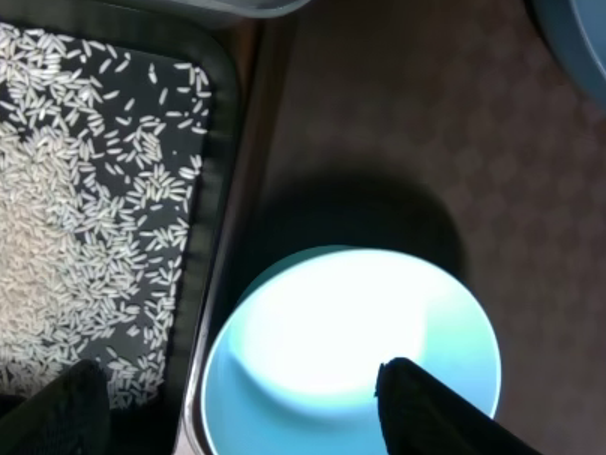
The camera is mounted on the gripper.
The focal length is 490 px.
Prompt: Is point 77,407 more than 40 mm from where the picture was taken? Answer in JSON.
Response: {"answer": true}

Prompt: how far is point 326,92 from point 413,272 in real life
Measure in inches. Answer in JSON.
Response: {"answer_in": 3.3}

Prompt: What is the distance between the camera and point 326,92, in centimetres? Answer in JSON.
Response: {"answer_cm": 21.2}

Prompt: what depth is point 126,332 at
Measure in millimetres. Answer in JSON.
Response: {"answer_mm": 219}

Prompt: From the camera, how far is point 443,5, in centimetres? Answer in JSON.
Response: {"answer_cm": 21.4}

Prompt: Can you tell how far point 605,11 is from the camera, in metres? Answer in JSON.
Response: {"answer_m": 0.227}

